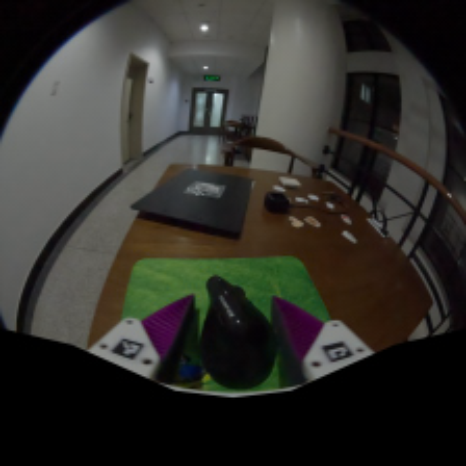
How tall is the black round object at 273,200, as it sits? 3.2 cm
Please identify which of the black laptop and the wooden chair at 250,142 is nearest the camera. the black laptop
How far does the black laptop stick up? 1.8 cm
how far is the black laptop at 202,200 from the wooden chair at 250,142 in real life 104.2 cm
